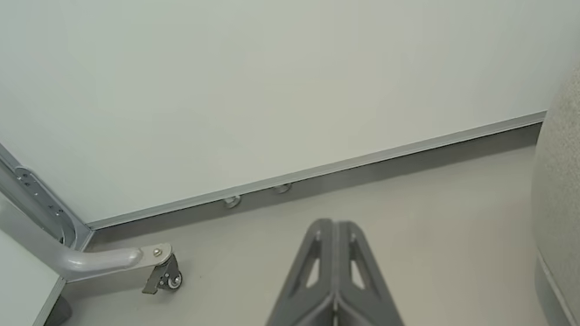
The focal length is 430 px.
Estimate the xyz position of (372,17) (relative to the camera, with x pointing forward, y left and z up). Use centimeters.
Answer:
(58.7, -11.2, 19.6)

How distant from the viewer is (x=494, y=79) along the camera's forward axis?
0.62m

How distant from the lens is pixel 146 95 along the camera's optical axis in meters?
0.69

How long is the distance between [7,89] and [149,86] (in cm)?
22.7

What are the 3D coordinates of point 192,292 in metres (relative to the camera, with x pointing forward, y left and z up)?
(0.740, 0.167, -0.225)

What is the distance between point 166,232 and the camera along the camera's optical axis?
0.90m

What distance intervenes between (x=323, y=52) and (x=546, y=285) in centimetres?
43.1

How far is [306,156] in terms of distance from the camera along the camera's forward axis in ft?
2.42

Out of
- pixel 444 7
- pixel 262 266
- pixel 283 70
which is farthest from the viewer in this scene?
pixel 262 266

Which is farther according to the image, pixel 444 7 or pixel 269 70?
pixel 269 70

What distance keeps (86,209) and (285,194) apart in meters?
0.39

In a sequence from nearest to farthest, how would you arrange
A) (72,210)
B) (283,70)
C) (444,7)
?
(444,7) < (283,70) < (72,210)

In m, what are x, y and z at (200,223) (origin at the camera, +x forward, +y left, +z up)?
(0.882, 0.180, -0.124)

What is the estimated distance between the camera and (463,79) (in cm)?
62.8

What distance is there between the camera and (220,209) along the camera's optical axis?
0.89 metres

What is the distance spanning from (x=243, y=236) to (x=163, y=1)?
1.365 feet

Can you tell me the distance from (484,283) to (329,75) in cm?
36.6

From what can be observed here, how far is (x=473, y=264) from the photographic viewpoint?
575 millimetres

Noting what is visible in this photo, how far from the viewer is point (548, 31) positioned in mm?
575

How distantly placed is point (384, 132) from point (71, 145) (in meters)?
0.53

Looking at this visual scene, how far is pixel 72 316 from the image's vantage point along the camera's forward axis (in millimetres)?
810

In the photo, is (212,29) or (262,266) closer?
(212,29)
